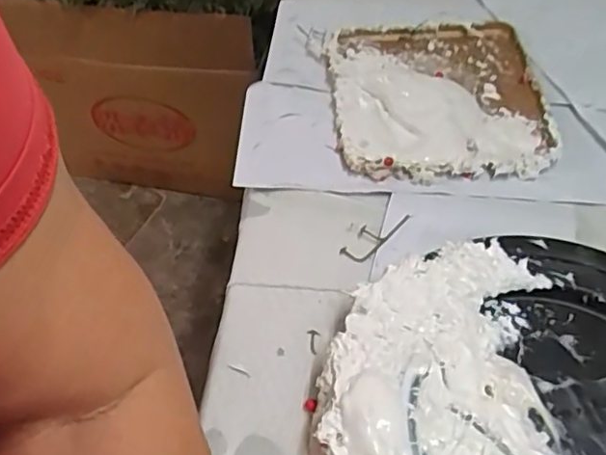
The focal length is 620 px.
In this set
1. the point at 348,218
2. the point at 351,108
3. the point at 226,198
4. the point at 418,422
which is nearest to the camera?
the point at 418,422

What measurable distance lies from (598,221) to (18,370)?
18.55 inches

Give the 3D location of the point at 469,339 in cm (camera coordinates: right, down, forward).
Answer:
(11.1, 7.5, 42.2)

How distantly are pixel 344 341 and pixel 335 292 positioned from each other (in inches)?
3.02

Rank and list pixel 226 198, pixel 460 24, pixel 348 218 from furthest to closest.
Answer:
pixel 226 198
pixel 460 24
pixel 348 218

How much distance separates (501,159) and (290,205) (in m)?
0.187

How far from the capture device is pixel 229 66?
1095mm

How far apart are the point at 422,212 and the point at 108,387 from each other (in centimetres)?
34.3

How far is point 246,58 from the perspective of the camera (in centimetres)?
108.8

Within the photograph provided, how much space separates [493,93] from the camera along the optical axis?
0.608m

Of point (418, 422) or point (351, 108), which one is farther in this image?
point (351, 108)

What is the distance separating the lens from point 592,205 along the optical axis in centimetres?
53.1

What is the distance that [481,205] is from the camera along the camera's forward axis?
52.7cm

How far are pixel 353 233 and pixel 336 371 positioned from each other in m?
0.144

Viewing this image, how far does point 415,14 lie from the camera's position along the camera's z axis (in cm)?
66.1

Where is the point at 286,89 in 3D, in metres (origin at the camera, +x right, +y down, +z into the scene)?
(-0.017, -0.135, 0.604)

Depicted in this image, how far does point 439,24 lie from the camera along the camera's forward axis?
65.6 cm

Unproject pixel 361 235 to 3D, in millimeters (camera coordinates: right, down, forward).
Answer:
(47, 7, 502)

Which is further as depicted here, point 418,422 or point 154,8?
point 154,8

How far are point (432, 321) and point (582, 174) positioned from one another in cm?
22.5

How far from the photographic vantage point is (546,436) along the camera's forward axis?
393 mm

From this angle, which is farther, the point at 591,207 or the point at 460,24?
the point at 460,24

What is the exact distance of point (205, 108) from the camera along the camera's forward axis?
1.166 meters
